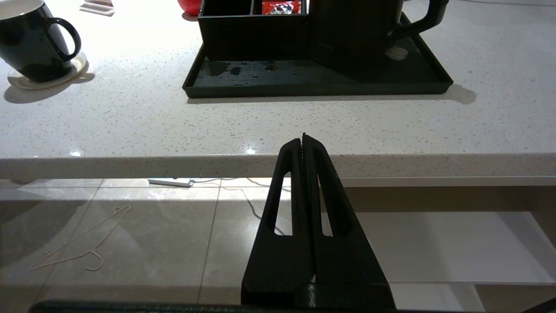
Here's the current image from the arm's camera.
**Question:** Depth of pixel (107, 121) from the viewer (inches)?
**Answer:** 14.0 in

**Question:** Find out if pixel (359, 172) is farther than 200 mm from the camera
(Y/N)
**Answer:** Y

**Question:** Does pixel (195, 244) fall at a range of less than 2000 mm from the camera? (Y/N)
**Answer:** Y

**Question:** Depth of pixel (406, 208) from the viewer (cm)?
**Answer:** 53.8 cm

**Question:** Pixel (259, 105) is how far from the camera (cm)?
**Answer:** 35.9 cm

